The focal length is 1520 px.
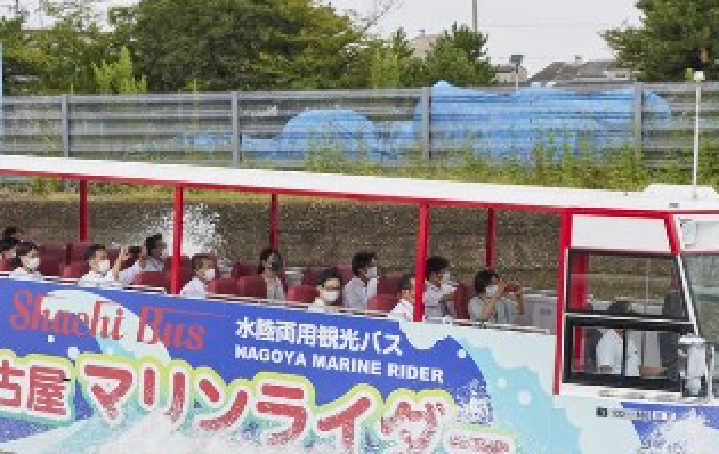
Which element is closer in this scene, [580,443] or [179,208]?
[580,443]

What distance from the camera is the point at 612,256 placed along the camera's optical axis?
35.8 feet

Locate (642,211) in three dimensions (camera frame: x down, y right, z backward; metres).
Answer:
(-0.11, 1.98, -10.67)

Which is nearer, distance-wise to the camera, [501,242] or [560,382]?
[560,382]

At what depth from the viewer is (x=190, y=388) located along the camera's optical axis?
12.4 metres

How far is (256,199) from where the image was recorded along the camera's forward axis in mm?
21338

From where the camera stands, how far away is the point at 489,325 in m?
11.4

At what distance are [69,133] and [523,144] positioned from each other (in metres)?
7.97

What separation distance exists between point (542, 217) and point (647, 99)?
3.50 m

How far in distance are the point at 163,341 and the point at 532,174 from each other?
9460 mm

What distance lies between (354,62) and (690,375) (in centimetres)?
3924

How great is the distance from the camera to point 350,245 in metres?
20.0

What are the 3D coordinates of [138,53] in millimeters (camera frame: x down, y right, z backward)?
(-5850, -7500, -51938)

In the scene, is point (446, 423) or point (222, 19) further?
point (222, 19)

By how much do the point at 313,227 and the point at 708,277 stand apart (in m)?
10.0

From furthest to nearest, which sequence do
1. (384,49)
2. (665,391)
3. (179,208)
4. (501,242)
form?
(384,49), (501,242), (179,208), (665,391)

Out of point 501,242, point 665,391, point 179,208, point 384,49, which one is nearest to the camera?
point 665,391

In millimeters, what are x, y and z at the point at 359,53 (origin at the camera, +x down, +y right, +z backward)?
(-5553, -2, -49368)

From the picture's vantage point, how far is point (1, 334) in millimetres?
13375

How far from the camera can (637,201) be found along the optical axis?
11.0m

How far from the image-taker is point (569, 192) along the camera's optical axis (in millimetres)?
11810

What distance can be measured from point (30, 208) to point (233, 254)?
382cm

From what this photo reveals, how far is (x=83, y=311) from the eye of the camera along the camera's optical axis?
42.5ft
